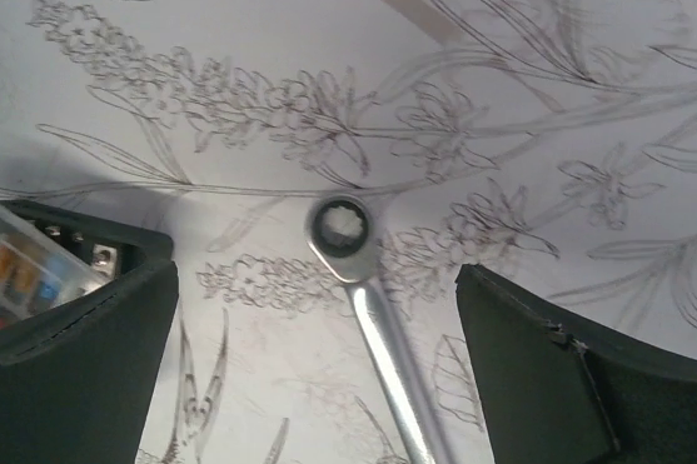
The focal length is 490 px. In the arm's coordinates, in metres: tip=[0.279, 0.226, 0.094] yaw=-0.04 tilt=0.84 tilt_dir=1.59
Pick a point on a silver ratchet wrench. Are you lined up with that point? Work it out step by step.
Silver ratchet wrench: at (340, 228)
Where the gripper would land if lowered vertically: (324, 248)
Error right in the picture ≈ 0.008 m
Error up in the picture ≈ 0.008 m
Picture right, in the arm's axes = (cos(yaw), sin(yaw)) = (cos(-0.04), sin(-0.04)) = (0.999, -0.040)
Picture up, in the arm's axes = (-sin(yaw), cos(yaw)) = (0.040, 0.999)
Move = error right × picture right + error up × picture up = 0.008 × (0.999, -0.040) + 0.008 × (0.040, 0.999) = (0.008, 0.008) m
Target = tip + move = (0.279, 0.226) + (0.008, 0.008) = (0.287, 0.234) m
Length of the move = √(0.008² + 0.008²) = 0.011 m
Lined up (within 0.02 m)? 0.011 < 0.02, so yes
